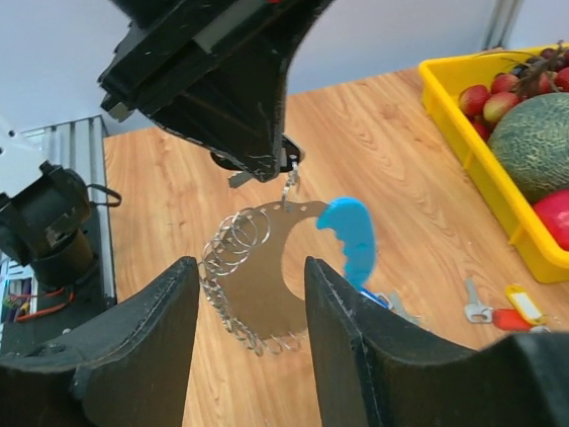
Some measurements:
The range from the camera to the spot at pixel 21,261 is 38.7 centimetres.
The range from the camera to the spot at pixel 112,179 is 59.3 centimetres.
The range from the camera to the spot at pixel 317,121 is 66.7 centimetres.
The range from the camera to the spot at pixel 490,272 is 47.9 centimetres.
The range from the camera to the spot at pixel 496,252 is 49.6 centimetres.
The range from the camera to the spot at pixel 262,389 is 39.6 centimetres.
